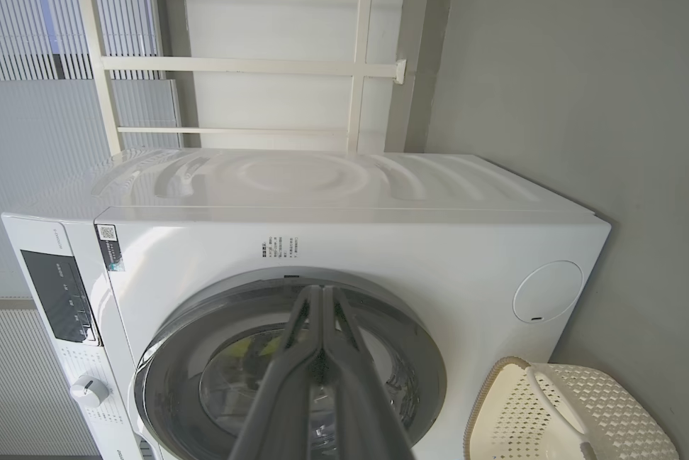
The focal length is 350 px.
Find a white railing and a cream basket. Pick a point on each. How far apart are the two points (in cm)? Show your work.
White railing: at (354, 68), depth ≈ 106.0 cm
Cream basket: at (540, 434), depth ≈ 58.5 cm
Offset across the image ≈ 89.8 cm
Depth offset = 106.0 − 58.5 = 47.5 cm
Distance = √(offset across the image² + depth offset²) = √(89.8² + 47.5²) = 101.6 cm
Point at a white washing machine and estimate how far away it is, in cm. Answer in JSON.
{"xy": [174, 245], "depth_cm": 43.1}
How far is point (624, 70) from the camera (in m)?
0.453
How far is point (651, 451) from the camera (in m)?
0.362
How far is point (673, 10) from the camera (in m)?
0.382
